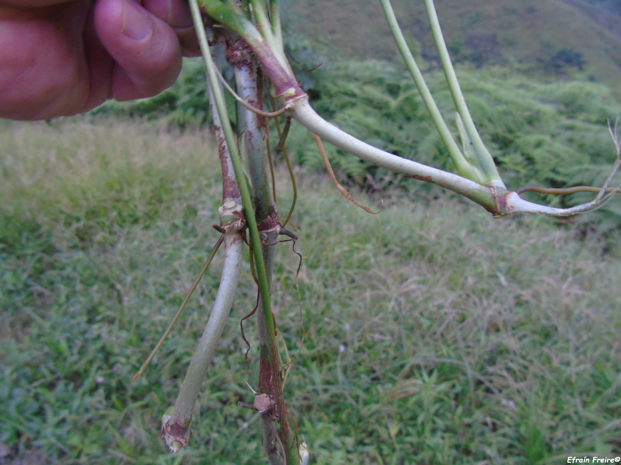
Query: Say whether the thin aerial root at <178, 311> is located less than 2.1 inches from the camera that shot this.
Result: no
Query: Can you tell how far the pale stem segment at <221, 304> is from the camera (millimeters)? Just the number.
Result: 112
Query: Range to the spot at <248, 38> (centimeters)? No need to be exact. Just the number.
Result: 11
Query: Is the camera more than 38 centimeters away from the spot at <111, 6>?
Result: no
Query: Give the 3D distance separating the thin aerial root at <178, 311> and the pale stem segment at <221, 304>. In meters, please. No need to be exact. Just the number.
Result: 0.01
